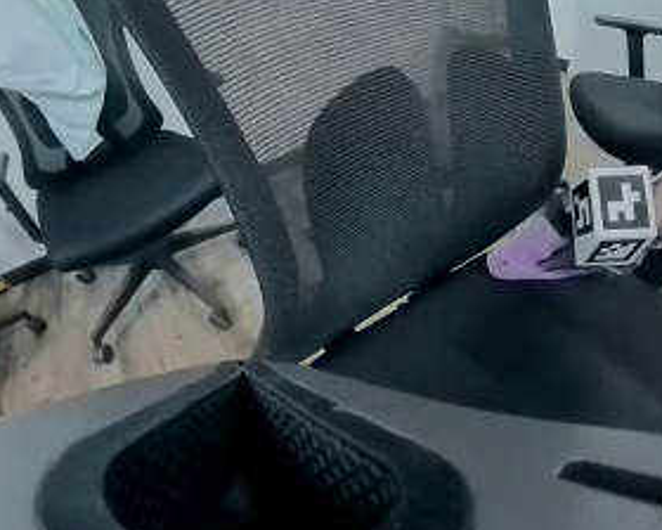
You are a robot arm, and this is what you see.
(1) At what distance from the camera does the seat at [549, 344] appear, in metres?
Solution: ~0.428 metres
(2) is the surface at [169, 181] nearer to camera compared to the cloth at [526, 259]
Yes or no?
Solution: no
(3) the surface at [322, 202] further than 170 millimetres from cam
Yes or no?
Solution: yes
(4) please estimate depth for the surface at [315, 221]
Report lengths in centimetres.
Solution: ~29.6 centimetres
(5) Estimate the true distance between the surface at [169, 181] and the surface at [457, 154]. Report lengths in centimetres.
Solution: ~67.3 centimetres
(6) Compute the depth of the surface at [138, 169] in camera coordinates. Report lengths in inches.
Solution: ~32.9 inches
